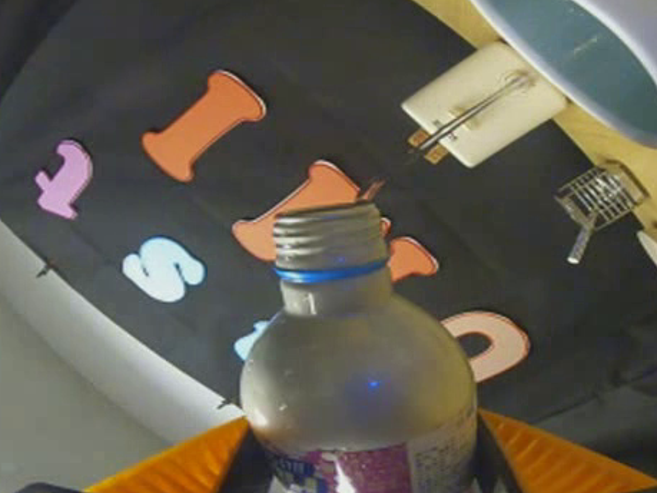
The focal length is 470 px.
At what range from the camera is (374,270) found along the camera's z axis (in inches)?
4.28

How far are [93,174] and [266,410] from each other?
42.50 inches

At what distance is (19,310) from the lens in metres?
1.429

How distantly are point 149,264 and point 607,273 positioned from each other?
1.148m

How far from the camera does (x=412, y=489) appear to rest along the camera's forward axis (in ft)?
0.342

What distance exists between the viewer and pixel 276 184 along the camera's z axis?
97.3cm

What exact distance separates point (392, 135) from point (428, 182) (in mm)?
136

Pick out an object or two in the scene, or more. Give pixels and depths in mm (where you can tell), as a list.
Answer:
- clear plastic bottle [367, 390]
- clip [483, 102]: 483 mm
- white cup [646, 12]
- little wire basket [601, 198]

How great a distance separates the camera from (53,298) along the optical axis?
4.483 ft

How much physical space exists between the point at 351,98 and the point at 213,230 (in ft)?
1.500

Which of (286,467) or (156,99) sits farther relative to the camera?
(156,99)

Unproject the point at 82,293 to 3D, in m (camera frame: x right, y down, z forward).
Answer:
(-0.711, 0.150, 1.217)

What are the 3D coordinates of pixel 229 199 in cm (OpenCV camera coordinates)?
(-21.6, -11.6, 100.5)

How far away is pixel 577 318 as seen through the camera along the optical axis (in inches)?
43.16

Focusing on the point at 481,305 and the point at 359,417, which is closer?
the point at 359,417

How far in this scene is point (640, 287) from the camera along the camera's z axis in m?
1.032

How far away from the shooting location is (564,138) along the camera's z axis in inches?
33.32
